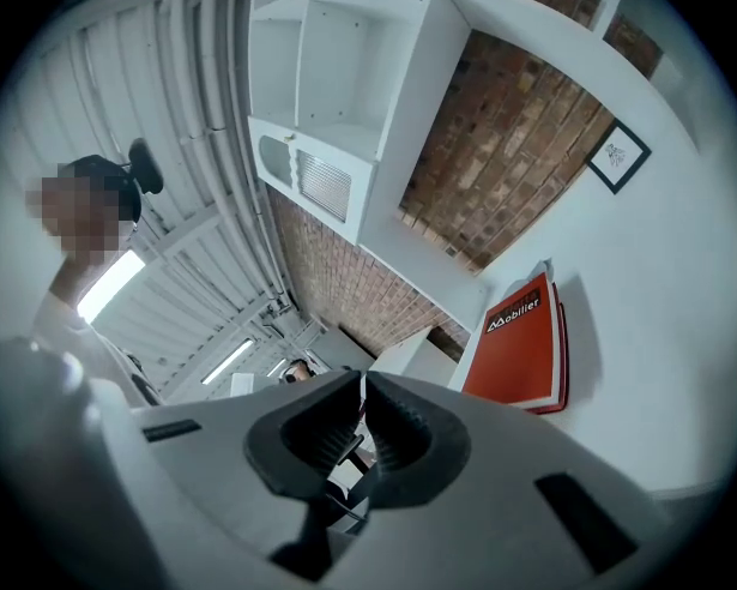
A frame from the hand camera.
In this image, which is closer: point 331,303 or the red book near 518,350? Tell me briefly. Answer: It looks like the red book near 518,350 is nearer.
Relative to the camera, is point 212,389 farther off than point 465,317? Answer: yep
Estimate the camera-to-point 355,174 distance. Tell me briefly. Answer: It's 1.4 ft away.
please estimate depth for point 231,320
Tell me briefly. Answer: The depth is 8.6 ft.
